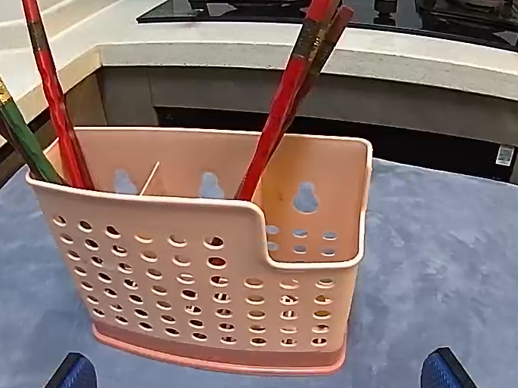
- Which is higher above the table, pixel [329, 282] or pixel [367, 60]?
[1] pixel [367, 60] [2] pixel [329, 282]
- 2
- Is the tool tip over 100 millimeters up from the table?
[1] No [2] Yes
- 2
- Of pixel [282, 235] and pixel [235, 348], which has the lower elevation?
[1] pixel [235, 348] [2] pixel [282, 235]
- 1
